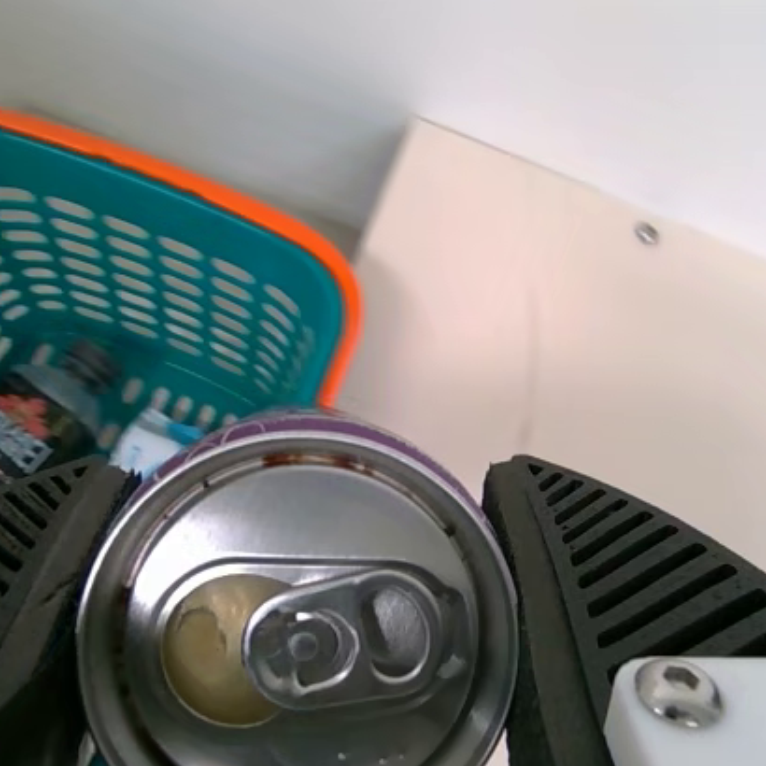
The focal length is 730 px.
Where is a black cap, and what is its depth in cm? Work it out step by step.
Position in the image: (88, 359)
Opposite edges: (69, 346), (111, 380)
Span in pixels = √((111 - 69)² + (380 - 346)²) = 54 px
Real span ≈ 3.5 cm
Distance from the camera = focal length · real span / span in pixels = 730 · 3.5 / 54 = 47.3 cm
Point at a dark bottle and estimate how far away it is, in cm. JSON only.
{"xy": [34, 423], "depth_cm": 44.2}
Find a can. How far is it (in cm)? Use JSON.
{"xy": [299, 621], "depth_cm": 9.3}
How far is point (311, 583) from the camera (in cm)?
9.5
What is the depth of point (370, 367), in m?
0.413
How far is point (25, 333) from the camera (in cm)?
51.8
